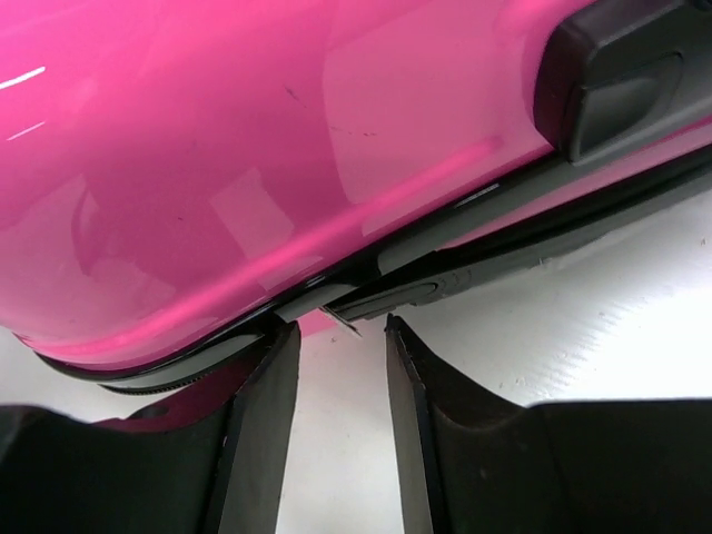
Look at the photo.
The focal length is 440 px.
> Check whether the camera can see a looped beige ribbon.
no
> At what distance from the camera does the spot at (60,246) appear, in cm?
~9.0 cm
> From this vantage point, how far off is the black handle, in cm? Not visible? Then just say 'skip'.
~8.5 cm
